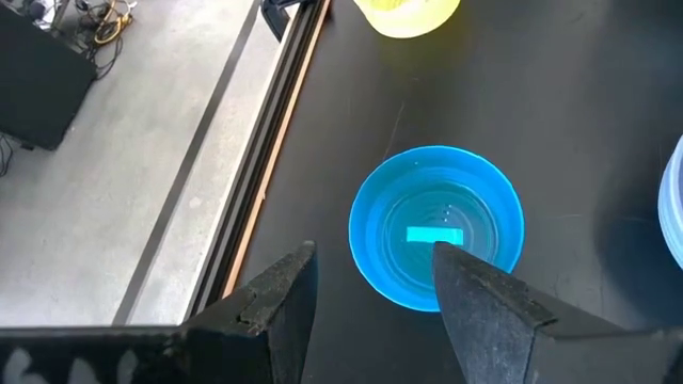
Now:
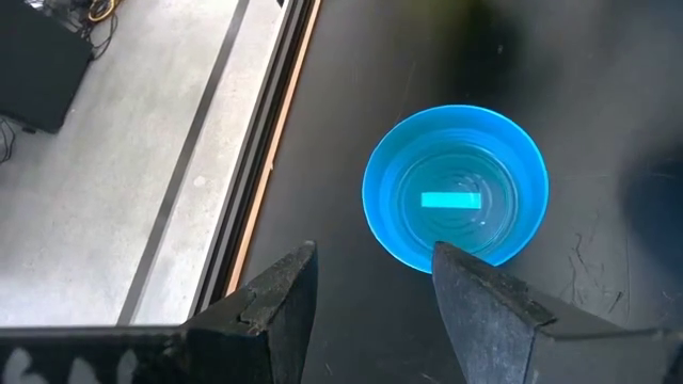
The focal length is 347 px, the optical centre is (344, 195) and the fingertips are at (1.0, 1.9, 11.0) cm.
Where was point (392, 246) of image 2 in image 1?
[376, 280]
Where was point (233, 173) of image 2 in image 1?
[228, 195]
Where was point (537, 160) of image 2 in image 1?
[513, 199]
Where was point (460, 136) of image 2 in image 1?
[445, 174]
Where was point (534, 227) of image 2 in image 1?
[513, 261]
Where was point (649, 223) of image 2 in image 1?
[621, 264]
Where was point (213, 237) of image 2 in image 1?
[206, 259]
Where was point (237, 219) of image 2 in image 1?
[229, 242]
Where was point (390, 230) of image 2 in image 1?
[374, 263]
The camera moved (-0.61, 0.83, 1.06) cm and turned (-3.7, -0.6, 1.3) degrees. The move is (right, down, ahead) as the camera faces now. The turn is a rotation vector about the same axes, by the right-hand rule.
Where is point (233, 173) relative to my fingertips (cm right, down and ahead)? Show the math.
In image 1: (228, 195)
Lens distortion: small
Corrected for the turn = (228, 195) rotated by (3.7, 0.6, -1.3) degrees = (232, 175)
Parallax in y = 175 − 173 = 2 px, too small to triangulate
Estimated depth ≈ 33.1 cm
Right of the camera = (x − centre x) × depth / focal length = (233 − 344) × 33.1 / 347 = -10.6 cm
Down from the camera = (y − centre y) × depth / focal length = (173 − 195) × 33.1 / 347 = -2.1 cm
From the fingertips = (right, down, depth) − fingertips = (-10.6, -2.1, 33.1) − (1.0, 1.9, 11.0) = (-11.6, -4.0, 22.1) cm
If I closed now, would that point be between the fingertips? no
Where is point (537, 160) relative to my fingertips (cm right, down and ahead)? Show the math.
In image 1: (513, 199)
Lens distortion: small
Corrected for the turn = (513, 199) rotated by (3.7, 0.6, -1.3) degrees = (518, 173)
Parallax in x = 518 − 537 = -19 px
Pixels from centre = 518 − 344 = 174 px
Depth = (focal length × move right − pixels from centre × move ahead) / parallax = (347 × (-0.61) − 174 × 1.06) / (-19) = (-211.67 − 184.44) / (-19) = -396.11 / (-19) = 20.8 cm
Right of the camera = (x − centre x) × depth / focal length = (537 − 344) × 20.8 / 347 = 11.6 cm
Down from the camera = (y − centre y) × depth / focal length = (160 − 195) × 20.8 / 347 = -2.1 cm
From the fingertips = (right, down, depth) − fingertips = (11.6, -2.1, 20.8) − (1.0, 1.9, 11.0) = (10.6, -4.0, 9.8) cm
If I closed now, would that point be between the fingertips? no
